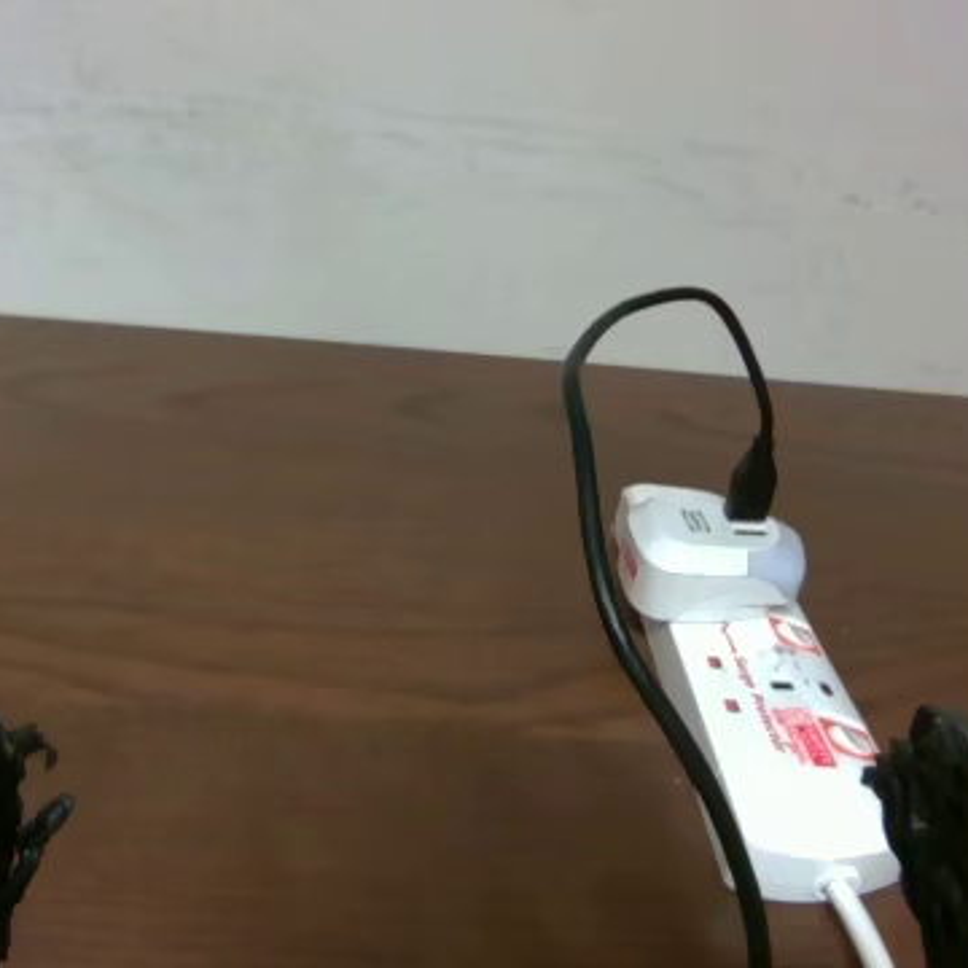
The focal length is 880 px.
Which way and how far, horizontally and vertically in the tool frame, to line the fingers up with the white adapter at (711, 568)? right: 10.5 centimeters, down: 10.2 centimeters
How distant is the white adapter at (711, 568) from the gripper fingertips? 26.8 centimeters
